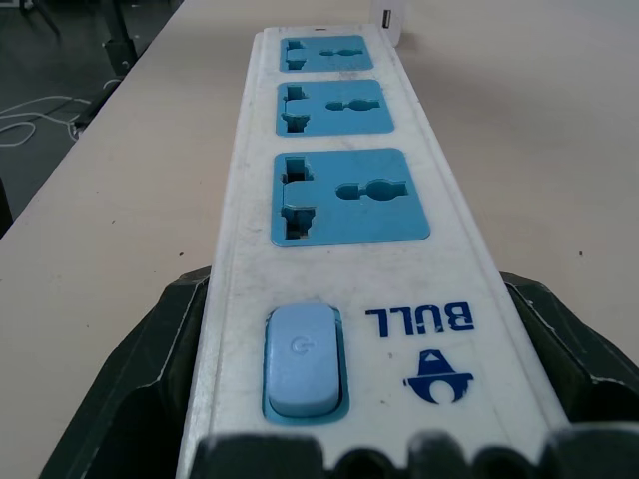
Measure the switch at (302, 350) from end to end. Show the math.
Real size ≈ 1.7 cm
Edge pixels: (302, 303), (302, 417)
Size in pixels = 417 - 303 = 114 px
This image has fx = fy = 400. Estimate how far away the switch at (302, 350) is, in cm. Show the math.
Depth = focal length · real size / size in pixels = 400 · 1.7 / 114 = 6.0 cm
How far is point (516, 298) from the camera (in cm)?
7.4
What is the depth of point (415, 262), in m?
0.074
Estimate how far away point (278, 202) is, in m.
0.085
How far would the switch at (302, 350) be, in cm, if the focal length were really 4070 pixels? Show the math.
Depth = focal length · real size / size in pixels = 4070 · 1.7 / 114 = 60.7 cm
